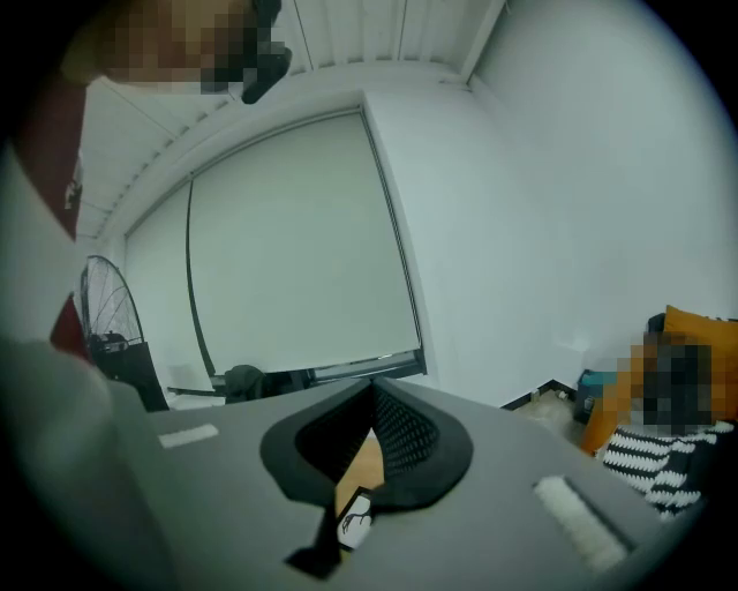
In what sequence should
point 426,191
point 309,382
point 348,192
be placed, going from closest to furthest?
point 426,191 < point 348,192 < point 309,382

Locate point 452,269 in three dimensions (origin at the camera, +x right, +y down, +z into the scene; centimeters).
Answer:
(43.8, -12.9, 86.7)

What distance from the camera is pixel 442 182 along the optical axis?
861 millimetres

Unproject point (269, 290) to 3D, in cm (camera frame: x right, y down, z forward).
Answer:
(-68.2, -2.4, 108.3)

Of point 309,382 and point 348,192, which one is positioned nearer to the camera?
point 348,192

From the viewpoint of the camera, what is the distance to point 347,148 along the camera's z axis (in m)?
1.064

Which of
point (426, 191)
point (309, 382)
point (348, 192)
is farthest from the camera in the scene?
point (309, 382)

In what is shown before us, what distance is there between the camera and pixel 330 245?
42.23 inches

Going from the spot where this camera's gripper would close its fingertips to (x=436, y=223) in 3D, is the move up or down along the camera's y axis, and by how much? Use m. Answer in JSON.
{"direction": "up", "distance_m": 0.432}

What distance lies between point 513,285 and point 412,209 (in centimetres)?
74.6

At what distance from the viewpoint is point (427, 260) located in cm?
86.7

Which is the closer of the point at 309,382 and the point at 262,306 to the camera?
the point at 262,306

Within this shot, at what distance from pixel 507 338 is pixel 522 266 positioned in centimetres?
45.4

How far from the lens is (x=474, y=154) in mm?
856

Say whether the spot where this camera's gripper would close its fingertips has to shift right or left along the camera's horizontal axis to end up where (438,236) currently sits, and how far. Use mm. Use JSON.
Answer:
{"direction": "right", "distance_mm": 373}

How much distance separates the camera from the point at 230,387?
88.6cm

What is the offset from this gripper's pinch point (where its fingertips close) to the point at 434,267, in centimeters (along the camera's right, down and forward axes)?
(34.0, -19.1, 76.1)

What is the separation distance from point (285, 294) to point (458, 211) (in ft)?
3.846

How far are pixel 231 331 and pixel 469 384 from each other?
1670mm

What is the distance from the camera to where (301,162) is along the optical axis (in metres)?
1.070

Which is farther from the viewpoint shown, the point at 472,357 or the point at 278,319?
the point at 278,319

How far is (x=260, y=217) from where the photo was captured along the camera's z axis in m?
1.078

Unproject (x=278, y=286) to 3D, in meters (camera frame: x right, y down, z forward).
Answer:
(-0.609, -0.047, 1.082)

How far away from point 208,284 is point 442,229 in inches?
67.77

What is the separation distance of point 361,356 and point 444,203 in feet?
3.406

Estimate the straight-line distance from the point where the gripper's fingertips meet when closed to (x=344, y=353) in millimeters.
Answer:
1042

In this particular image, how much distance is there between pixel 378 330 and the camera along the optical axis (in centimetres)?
107.6
